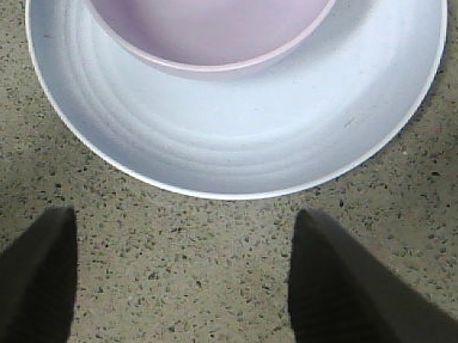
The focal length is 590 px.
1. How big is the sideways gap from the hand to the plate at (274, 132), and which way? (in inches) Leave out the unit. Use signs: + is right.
+1.9
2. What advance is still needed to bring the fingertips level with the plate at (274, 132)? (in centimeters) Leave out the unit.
18.6
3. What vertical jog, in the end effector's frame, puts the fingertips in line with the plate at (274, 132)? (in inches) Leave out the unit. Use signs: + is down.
+2.2
